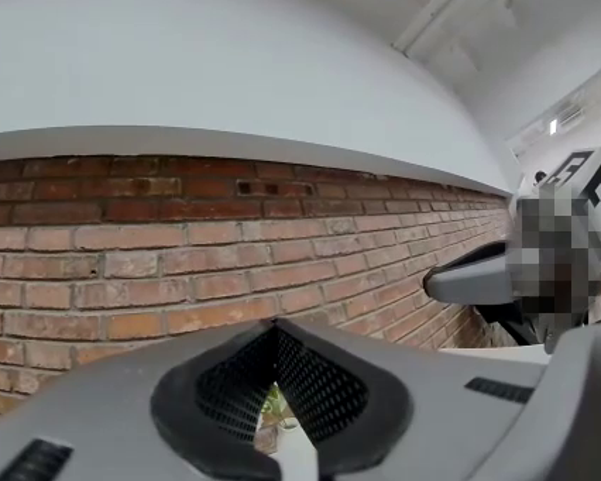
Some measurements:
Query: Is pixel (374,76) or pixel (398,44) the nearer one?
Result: pixel (374,76)
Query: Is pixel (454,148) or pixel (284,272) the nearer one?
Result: pixel (284,272)
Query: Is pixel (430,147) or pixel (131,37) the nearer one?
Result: pixel (131,37)
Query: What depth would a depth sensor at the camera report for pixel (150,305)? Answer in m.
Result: approx. 0.353 metres
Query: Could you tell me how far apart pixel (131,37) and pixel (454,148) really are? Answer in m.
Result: approx. 1.587 metres
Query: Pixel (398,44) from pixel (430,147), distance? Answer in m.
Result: approx. 1.397 metres
